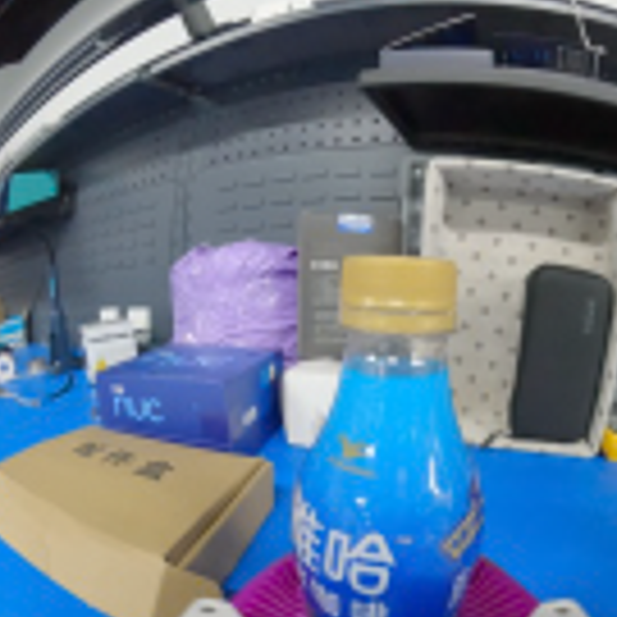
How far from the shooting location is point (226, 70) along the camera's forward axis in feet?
2.504

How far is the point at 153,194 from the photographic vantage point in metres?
0.971

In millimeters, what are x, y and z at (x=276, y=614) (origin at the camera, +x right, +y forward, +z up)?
(-13, 84, -80)

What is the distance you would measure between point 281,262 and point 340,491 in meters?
0.501

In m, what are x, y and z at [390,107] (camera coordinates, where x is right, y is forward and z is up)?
(0.097, 0.492, 0.282)

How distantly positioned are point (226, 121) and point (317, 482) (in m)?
0.935

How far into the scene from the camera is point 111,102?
0.802 metres

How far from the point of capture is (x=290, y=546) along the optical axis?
0.281 meters

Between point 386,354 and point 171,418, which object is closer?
point 386,354

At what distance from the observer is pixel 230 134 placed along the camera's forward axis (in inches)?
33.61

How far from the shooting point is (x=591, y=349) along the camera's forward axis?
14.78 inches

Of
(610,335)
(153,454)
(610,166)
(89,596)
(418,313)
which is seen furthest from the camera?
(610,166)

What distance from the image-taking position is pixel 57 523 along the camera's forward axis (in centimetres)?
20.8

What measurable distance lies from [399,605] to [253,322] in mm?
505

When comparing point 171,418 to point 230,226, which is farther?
point 230,226

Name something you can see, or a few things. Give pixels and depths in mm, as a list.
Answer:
- brown cardboard box [121,518]: 218 mm
- blue box [189,395]: 397 mm
- blue tabletop [555,495]: 313 mm
- blue bottle [390,518]: 75 mm
- yellowish cap [399,303]: 82 mm

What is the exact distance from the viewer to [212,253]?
599 millimetres

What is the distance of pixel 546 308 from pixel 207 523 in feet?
1.318
